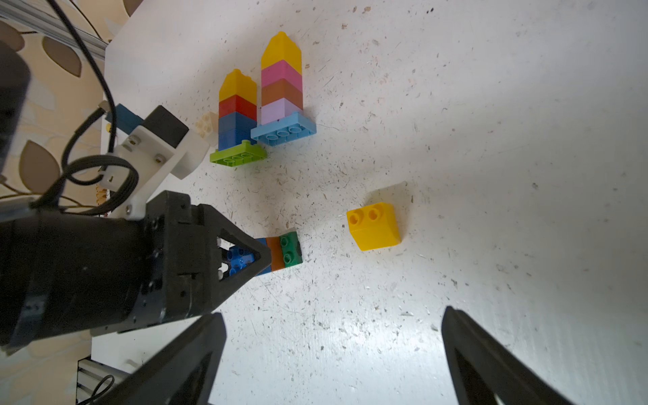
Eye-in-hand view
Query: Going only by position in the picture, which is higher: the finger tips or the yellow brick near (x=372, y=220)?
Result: the yellow brick near (x=372, y=220)
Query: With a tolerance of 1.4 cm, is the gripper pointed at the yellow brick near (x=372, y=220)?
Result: no
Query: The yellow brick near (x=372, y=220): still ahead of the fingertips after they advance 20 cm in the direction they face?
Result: no
